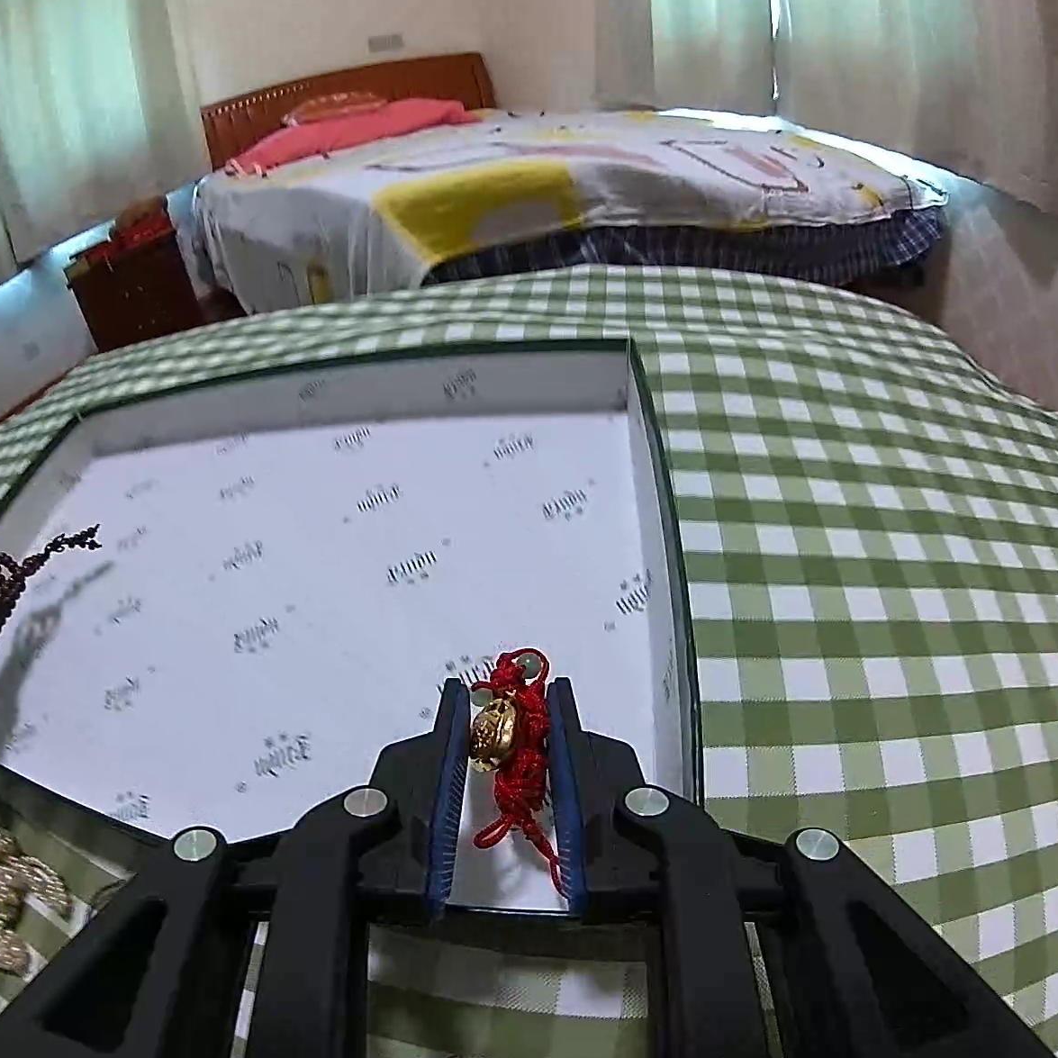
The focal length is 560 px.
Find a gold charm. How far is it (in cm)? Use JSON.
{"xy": [495, 724], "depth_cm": 11.6}
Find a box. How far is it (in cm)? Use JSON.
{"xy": [325, 541], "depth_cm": 20.3}
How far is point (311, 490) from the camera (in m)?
0.224
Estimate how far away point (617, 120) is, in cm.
115.5
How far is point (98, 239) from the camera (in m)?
1.488
